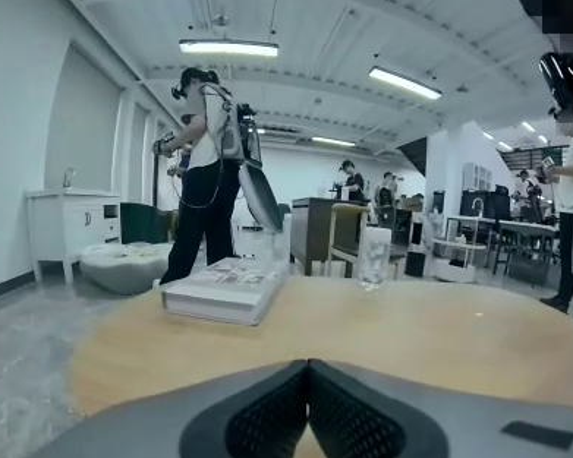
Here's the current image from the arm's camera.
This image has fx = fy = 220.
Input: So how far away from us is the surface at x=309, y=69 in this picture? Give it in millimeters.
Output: 2994 mm
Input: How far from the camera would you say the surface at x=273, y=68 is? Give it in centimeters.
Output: 303.3 cm
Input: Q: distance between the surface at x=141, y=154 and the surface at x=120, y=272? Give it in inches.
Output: 132.2 in
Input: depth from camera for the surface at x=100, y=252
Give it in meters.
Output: 1.506 m
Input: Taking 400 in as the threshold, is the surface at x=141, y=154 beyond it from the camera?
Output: No
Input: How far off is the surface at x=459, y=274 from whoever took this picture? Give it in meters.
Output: 1.775 m
